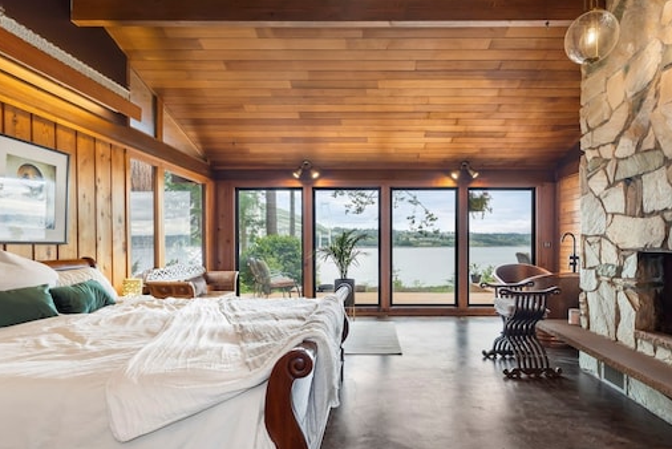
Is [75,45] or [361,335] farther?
[361,335]

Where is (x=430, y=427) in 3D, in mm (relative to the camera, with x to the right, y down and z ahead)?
(605, 1287, 2659)

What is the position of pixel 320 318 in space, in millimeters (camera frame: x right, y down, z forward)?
(-75, 480, 2184)

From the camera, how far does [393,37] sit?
421 cm

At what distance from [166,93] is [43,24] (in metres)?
1.70

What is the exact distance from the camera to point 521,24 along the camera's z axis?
357cm

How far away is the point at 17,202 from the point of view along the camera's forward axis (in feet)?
10.6

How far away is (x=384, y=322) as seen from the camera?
5982 mm

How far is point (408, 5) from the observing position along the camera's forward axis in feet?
11.7

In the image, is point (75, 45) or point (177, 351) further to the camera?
point (75, 45)

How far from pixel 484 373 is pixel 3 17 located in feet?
14.5

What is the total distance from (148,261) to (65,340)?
3.01 m

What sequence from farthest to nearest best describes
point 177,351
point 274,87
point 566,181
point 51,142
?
1. point 566,181
2. point 274,87
3. point 51,142
4. point 177,351

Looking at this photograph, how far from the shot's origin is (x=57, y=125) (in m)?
3.65

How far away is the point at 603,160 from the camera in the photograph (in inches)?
134

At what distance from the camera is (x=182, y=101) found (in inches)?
207

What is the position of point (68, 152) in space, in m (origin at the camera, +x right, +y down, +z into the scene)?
(-2.24, -0.60, 3.74)

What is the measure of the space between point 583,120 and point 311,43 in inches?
105

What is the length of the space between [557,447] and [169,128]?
5.19 metres

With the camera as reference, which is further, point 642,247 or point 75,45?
point 75,45

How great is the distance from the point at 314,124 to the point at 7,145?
3.27m

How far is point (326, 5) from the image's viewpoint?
3627mm

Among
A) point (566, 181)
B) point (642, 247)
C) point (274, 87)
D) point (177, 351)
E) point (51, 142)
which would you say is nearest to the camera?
point (177, 351)
